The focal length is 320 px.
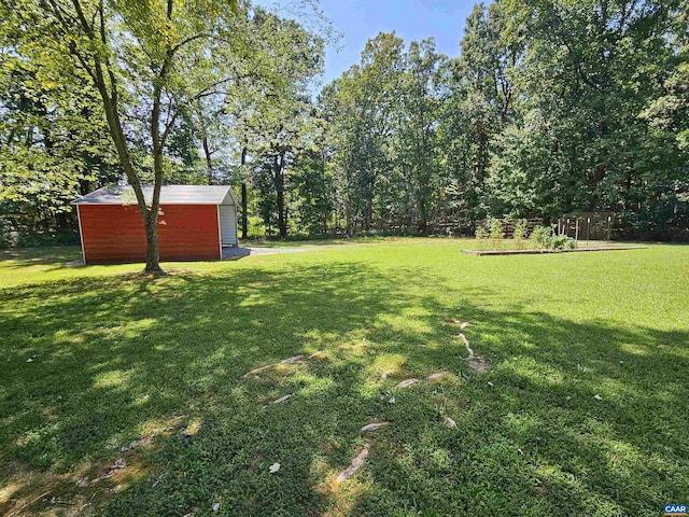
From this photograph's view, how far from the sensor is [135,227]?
11117 millimetres

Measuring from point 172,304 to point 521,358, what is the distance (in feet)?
16.7

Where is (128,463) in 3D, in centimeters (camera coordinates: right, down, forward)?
(-126, 119, 185)

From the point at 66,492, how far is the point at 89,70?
7965 mm

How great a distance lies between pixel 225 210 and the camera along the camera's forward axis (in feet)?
55.1

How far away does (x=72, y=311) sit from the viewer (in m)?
4.94

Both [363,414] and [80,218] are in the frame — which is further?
[80,218]

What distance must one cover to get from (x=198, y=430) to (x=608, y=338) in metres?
3.93

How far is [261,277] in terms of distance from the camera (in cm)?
764

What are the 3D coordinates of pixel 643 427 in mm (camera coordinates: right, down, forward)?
(1888, 1065, 2006)

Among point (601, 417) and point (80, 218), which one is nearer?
point (601, 417)

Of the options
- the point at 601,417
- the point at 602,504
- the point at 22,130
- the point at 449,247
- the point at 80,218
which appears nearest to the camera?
the point at 602,504

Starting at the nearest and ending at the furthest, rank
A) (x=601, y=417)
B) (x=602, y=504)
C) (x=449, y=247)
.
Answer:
(x=602, y=504) → (x=601, y=417) → (x=449, y=247)

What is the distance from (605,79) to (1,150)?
24.8 metres

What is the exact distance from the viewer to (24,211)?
60.3ft

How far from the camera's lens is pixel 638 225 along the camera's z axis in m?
16.2

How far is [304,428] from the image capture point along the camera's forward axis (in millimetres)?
2104

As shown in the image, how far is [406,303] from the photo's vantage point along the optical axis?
193 inches

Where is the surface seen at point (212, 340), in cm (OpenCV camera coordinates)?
(-151, 94, 362)

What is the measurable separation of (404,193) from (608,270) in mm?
19049

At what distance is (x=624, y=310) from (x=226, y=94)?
365 inches

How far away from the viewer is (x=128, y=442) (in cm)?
202

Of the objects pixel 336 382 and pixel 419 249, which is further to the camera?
pixel 419 249
